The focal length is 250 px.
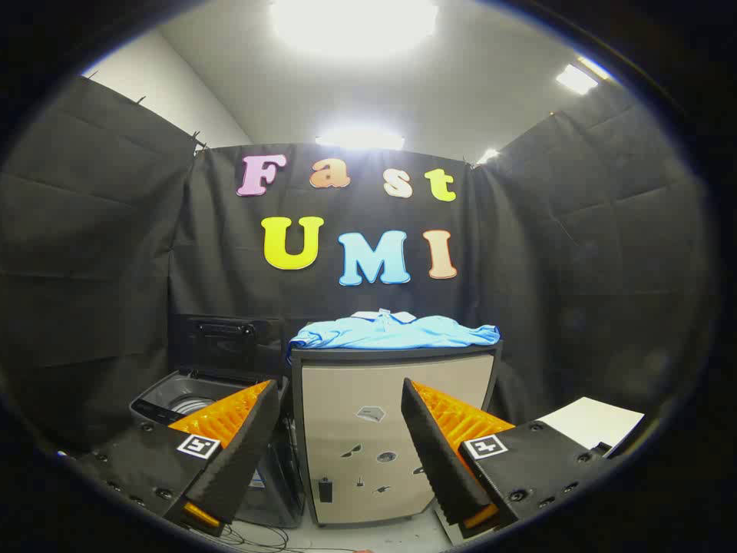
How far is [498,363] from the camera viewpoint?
0.411 metres

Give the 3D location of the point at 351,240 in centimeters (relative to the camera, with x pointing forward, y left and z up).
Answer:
(127.7, 8.7, 21.1)

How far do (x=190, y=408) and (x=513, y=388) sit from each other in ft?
4.141

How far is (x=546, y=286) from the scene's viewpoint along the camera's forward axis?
0.878 metres

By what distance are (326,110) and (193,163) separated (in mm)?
1882

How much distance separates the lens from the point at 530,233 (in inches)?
38.43

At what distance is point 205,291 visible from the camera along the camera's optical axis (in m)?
1.032

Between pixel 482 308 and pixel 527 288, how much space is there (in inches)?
11.34

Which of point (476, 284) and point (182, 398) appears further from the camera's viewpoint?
point (476, 284)

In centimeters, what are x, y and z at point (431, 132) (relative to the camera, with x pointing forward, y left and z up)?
(259.0, -82.1, 206.3)

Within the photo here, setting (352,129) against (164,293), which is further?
(352,129)

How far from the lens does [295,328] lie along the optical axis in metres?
1.157

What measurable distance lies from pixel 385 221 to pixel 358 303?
51.4cm

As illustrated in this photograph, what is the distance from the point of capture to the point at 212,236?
3.584 ft

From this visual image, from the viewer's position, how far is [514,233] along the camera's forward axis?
3.495ft

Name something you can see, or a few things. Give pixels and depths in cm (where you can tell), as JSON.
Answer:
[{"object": "washing machine", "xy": [198, 399], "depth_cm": 53.4}, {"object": "white sheet", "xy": [592, 421]}, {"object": "pale cabinet", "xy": [386, 431], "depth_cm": 38.5}]

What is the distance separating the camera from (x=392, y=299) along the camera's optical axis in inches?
48.66
